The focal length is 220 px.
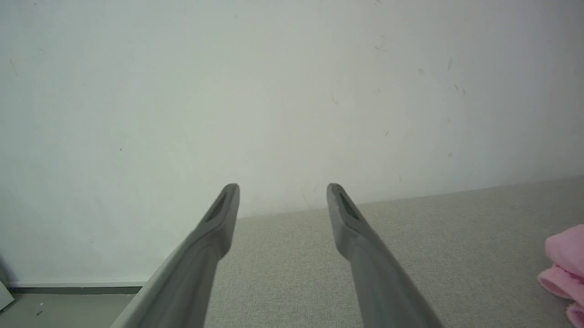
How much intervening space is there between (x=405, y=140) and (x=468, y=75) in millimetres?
202

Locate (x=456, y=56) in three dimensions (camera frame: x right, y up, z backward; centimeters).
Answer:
(38.1, 23.4, -50.6)

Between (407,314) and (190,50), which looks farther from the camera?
(190,50)

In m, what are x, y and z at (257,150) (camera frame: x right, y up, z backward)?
(-0.096, 0.019, -0.628)

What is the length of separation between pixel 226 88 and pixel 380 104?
1.304 ft

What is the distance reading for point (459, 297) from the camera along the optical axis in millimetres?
223

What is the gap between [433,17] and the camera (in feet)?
1.621

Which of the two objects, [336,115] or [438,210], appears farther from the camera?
[336,115]

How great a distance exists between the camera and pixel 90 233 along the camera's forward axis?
2.588 ft

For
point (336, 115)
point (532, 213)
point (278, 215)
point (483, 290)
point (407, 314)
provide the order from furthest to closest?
point (336, 115) > point (278, 215) > point (532, 213) > point (483, 290) > point (407, 314)

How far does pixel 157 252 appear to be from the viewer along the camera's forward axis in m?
0.789

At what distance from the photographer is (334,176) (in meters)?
0.619

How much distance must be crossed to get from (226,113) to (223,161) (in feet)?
0.454

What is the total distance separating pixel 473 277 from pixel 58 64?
40.48 inches

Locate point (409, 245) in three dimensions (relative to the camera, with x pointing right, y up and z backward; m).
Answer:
(0.163, -0.123, -0.307)

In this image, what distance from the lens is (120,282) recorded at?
2.816ft

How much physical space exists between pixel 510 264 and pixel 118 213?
982mm

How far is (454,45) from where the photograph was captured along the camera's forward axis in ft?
1.644

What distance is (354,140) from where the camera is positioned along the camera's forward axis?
586 mm

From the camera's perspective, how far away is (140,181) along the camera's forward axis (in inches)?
27.57

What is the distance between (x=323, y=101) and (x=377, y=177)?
0.821 feet

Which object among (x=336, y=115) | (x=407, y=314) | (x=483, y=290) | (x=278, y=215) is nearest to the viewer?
(x=407, y=314)

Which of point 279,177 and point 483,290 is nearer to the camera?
point 483,290
